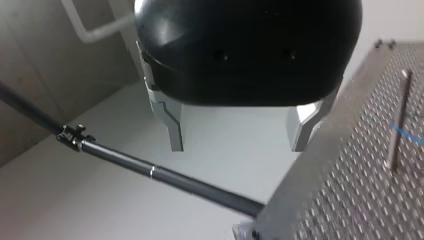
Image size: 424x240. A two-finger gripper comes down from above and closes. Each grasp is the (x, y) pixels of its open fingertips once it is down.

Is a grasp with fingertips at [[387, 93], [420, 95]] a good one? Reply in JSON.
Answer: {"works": true}

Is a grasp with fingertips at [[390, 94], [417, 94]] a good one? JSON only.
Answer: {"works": true}

